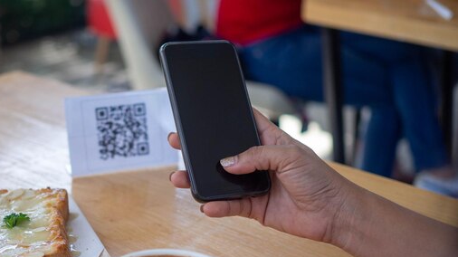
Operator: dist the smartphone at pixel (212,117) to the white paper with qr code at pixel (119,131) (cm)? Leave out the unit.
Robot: 18.7
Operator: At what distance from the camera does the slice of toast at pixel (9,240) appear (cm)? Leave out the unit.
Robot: 98.0
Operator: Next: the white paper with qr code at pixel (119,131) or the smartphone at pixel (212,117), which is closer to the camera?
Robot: smartphone
